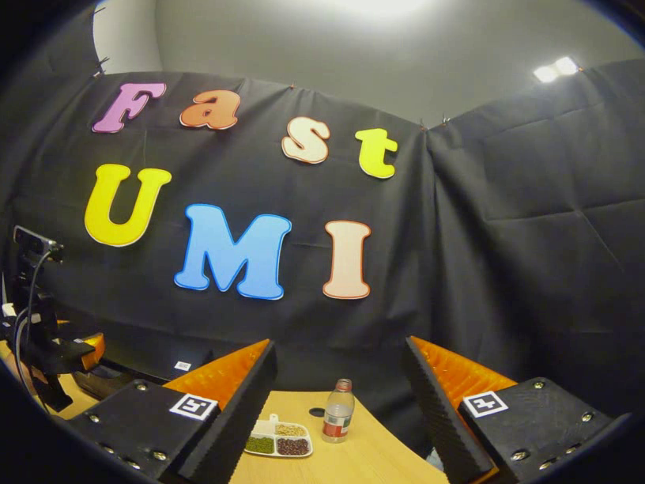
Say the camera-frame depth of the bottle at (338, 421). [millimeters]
399 mm

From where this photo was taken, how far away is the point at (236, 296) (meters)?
0.73 m

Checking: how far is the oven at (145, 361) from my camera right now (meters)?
0.37 m

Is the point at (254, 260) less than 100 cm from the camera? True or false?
true

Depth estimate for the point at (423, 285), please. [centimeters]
88 cm

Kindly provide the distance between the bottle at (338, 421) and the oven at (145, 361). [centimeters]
41 cm

